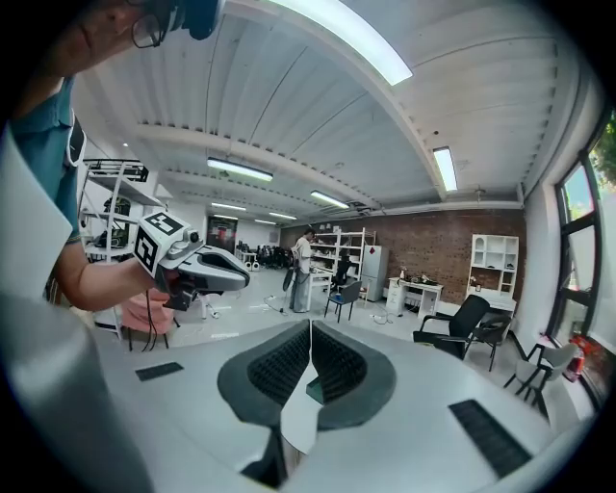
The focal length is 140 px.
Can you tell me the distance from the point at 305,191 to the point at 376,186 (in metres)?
2.203

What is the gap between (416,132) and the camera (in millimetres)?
1398

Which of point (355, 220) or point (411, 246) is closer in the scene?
point (411, 246)

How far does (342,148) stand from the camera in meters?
2.279

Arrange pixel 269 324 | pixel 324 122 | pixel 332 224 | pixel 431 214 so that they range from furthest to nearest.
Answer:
pixel 332 224 > pixel 431 214 > pixel 269 324 > pixel 324 122

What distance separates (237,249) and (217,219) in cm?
170.1

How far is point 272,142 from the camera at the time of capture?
2.249 metres

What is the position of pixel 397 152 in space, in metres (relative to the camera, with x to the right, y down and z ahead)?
(1.560, -1.716, 2.046)

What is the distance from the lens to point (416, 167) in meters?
2.283

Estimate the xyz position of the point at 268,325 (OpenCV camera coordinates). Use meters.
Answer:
(-0.706, 1.306, 2.315)

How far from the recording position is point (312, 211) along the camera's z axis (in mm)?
6376

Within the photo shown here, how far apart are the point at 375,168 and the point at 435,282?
10.185ft

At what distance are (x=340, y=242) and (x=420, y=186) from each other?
11.397 ft

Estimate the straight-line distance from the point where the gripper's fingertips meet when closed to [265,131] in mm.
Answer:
2849

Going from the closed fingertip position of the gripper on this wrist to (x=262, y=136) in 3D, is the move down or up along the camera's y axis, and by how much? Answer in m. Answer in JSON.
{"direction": "up", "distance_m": 2.035}

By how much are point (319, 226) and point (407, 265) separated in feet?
13.665

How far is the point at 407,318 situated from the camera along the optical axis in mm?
2962

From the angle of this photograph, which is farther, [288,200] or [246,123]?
[288,200]

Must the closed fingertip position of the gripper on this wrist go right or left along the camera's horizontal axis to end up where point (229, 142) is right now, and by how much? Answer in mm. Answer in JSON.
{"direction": "left", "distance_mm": 1432}

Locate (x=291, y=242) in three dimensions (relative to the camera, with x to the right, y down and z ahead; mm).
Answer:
(-825, -381, 6718)

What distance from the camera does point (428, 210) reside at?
318.6cm

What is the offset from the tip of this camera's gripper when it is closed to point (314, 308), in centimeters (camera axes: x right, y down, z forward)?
(13.2, 132.0, 320.2)

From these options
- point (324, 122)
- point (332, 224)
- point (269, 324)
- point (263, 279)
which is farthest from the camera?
point (332, 224)

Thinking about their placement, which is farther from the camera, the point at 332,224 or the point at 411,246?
the point at 332,224

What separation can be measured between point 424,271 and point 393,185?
2514 mm

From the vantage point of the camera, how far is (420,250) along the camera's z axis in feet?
11.898

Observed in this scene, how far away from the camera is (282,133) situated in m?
2.020
